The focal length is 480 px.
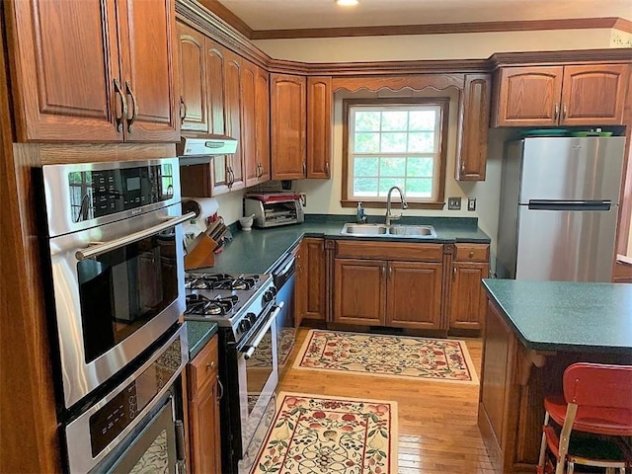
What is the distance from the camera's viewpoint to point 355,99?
4.40 meters

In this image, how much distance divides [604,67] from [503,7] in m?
0.92

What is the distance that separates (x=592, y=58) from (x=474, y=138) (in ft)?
3.37

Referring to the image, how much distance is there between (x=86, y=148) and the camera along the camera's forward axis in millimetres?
1127

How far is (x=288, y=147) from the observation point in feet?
13.6

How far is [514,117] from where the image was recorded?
3.82m

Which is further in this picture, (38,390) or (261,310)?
(261,310)

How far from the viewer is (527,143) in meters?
3.68

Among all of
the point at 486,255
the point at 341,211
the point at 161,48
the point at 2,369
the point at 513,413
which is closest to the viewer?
the point at 2,369

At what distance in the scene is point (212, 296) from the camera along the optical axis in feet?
7.52

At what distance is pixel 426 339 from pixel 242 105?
2.41 meters

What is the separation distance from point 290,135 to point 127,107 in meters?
2.95

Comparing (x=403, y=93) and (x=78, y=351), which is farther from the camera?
(x=403, y=93)

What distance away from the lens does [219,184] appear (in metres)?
2.91

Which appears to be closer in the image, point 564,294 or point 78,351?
point 78,351

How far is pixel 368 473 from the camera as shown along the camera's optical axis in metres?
2.36

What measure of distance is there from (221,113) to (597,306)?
7.38ft

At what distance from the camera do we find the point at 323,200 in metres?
4.63

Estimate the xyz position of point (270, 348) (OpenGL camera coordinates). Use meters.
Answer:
(-0.25, -0.61, -2.63)

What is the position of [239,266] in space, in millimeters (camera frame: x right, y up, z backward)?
(-465, -177, -2908)

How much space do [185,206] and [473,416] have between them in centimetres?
214

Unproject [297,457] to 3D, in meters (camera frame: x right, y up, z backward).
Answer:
(-0.09, -1.14, -2.48)

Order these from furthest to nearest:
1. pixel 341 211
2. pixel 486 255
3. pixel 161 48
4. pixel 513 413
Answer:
pixel 341 211, pixel 486 255, pixel 513 413, pixel 161 48
